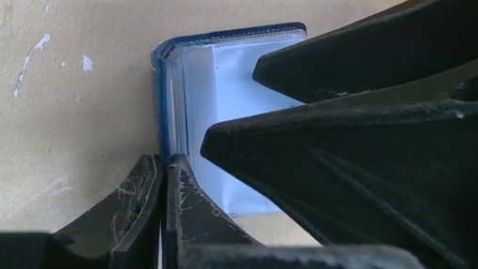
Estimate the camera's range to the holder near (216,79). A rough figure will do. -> Approx. 207 mm
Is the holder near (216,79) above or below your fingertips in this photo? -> Above
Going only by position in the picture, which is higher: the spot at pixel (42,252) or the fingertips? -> The fingertips
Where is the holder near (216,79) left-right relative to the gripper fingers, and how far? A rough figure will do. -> Right: 23 mm
